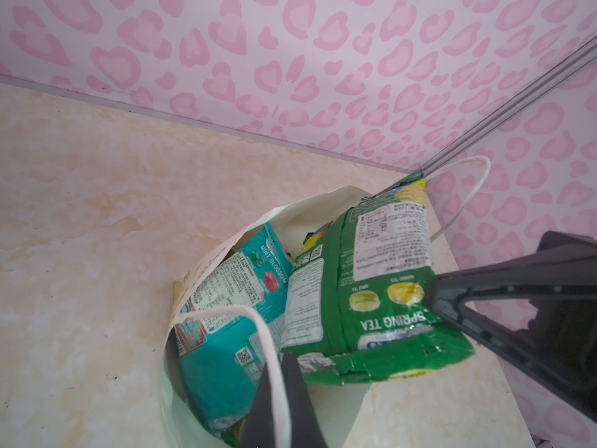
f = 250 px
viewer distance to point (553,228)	661 mm
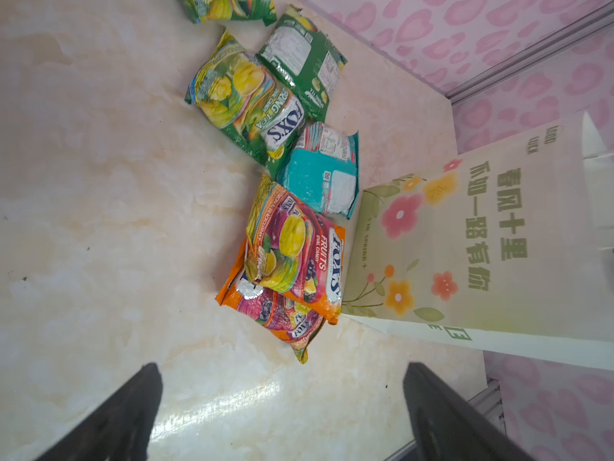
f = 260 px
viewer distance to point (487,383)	691 mm
